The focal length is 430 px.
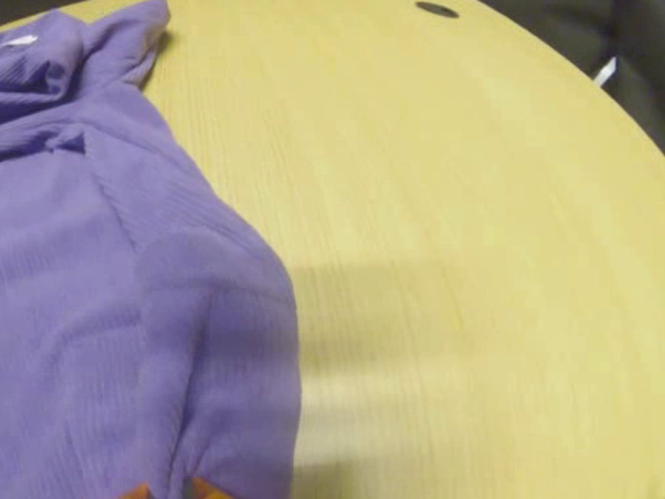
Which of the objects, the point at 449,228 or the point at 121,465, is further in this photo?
the point at 449,228

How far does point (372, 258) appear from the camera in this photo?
205 mm

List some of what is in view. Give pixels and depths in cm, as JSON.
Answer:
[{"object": "desk", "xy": [510, 258], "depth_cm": 21.9}, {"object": "cardigan", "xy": [36, 312], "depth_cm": 15.3}]

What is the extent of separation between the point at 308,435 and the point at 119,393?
78 millimetres

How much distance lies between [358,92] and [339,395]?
0.23 m

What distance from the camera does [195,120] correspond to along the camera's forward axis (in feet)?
0.84

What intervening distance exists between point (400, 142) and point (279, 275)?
139mm

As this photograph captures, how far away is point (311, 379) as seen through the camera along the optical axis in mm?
164

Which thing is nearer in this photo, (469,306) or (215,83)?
(469,306)

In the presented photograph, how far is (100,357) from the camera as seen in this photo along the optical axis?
14.6cm

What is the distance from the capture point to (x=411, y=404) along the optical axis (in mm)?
164

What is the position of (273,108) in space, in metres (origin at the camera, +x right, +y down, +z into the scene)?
(-0.032, -0.107, 0.270)

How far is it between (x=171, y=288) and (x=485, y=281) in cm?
15.1

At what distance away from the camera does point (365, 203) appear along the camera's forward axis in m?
0.23

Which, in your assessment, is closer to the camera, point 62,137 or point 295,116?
point 62,137

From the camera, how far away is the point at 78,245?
177 millimetres

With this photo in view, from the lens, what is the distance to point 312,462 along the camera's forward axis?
0.14 metres

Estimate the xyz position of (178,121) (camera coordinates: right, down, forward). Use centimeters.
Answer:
(-9.3, -9.8, 25.5)
